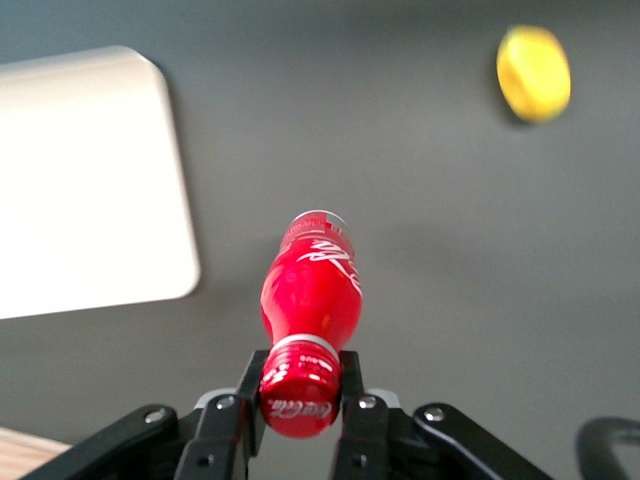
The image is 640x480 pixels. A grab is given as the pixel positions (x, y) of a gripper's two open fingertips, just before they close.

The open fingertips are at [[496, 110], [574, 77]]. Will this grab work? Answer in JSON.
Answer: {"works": true}

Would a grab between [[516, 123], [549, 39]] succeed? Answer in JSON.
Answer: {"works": true}

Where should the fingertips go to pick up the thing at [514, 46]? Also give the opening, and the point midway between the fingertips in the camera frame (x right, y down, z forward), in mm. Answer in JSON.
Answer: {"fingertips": [[500, 114], [573, 69]], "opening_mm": 84, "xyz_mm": [217, -152, 392]}

